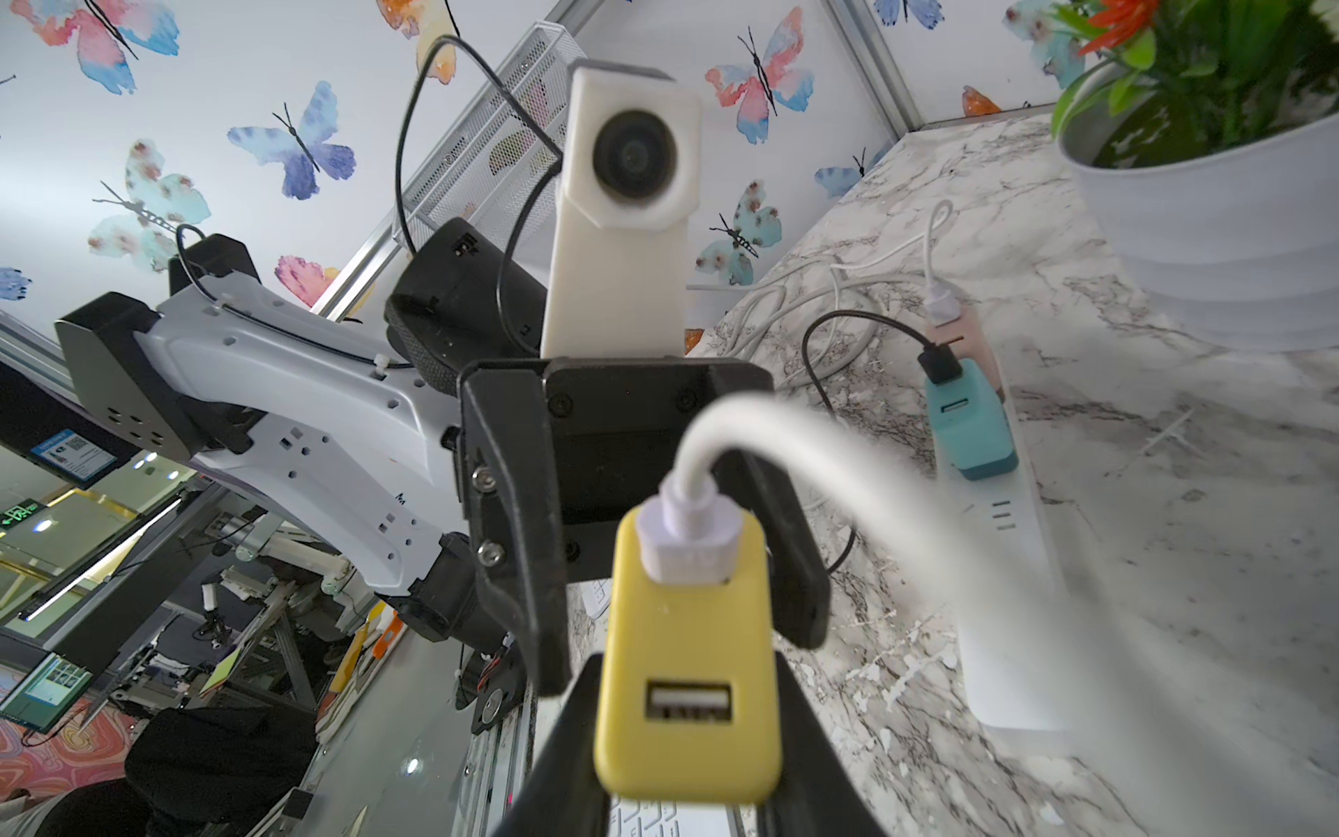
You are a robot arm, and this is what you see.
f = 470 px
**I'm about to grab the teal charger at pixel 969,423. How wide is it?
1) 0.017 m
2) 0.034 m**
2

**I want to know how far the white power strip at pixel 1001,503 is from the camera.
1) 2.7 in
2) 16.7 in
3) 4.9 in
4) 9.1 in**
4

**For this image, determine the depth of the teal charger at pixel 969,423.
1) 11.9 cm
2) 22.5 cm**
2

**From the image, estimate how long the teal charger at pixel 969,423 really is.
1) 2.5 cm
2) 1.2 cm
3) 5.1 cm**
3

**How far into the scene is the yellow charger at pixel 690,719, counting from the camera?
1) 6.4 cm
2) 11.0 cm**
1

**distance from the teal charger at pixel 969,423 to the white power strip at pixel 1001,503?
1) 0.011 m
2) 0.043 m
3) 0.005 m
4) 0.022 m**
2

